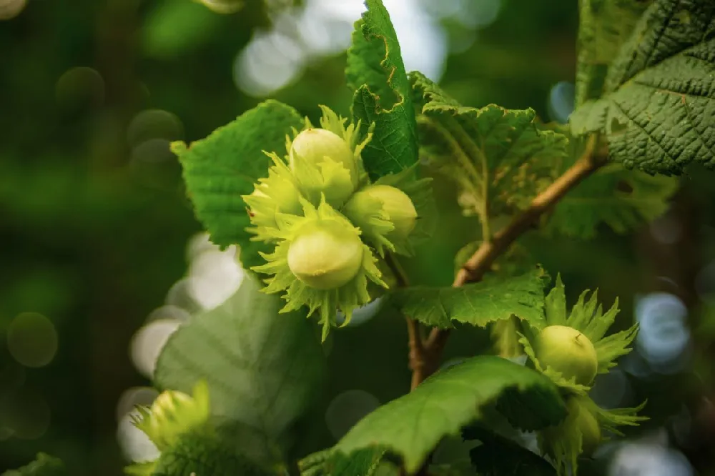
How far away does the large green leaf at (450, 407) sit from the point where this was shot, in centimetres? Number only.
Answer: 19.9
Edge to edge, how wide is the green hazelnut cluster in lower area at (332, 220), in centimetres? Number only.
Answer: 3.9
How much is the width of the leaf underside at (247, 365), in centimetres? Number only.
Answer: 3.8
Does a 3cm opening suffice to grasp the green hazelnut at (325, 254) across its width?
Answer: yes
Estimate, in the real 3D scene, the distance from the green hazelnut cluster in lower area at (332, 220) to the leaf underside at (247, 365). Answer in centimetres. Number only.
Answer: 6.7
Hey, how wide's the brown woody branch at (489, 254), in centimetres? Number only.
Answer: 0.5
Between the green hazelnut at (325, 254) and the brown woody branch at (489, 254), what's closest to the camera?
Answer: green hazelnut
